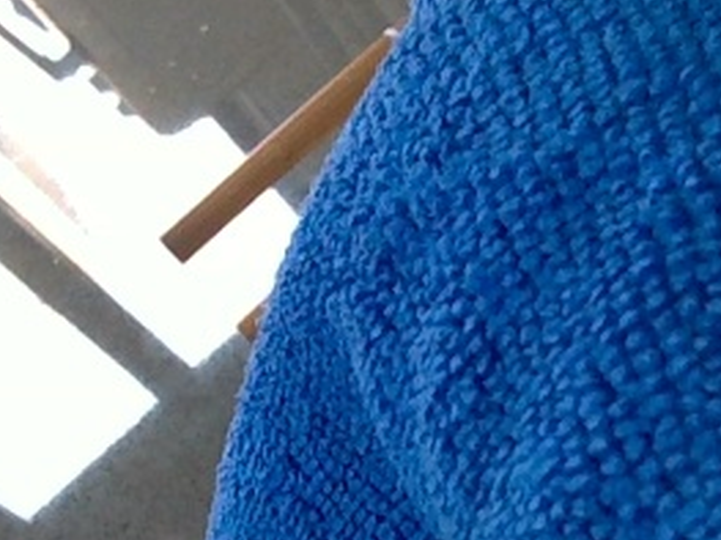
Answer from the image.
### What depth does the camera see the point at column 376, row 116 at?
8.7 centimeters.

### Compute the depth of the point at column 412, row 253 in camera coordinates.
7.9 centimeters.

### Depth check: is the point at column 163, row 445 in front of the point at column 604, row 423 from the camera's point of view? True or false?
False.

### Is it the point at column 371, row 291 or the point at column 683, row 385 that's closer to the camera?
The point at column 683, row 385.

### Depth to the point at column 631, row 69, please.
7.3 centimeters.

### Distance of the point at column 604, row 423 relative to the point at column 631, row 69?
2.5 centimeters.

